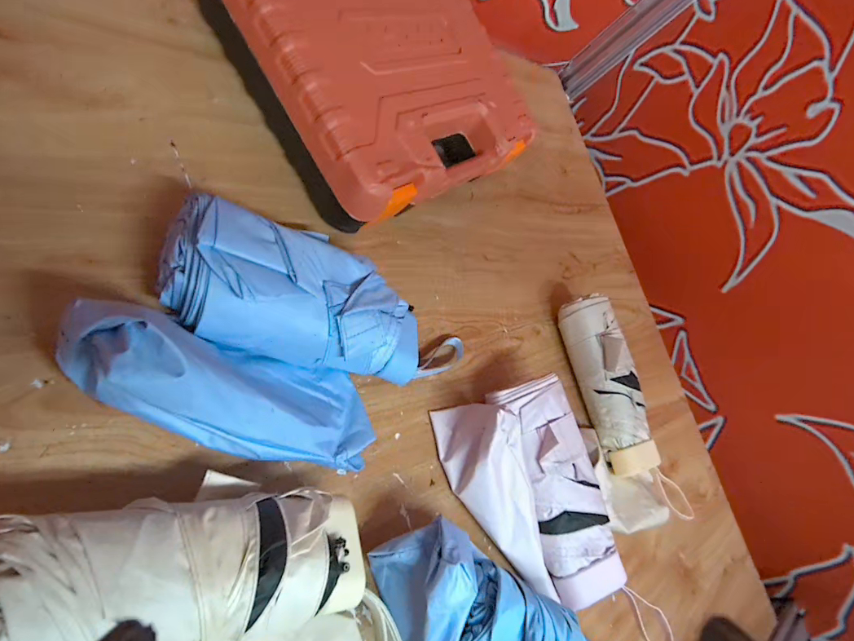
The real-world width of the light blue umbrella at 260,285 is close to 74 mm.
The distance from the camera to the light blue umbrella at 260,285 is 287 mm.
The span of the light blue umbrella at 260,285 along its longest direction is 160 mm.
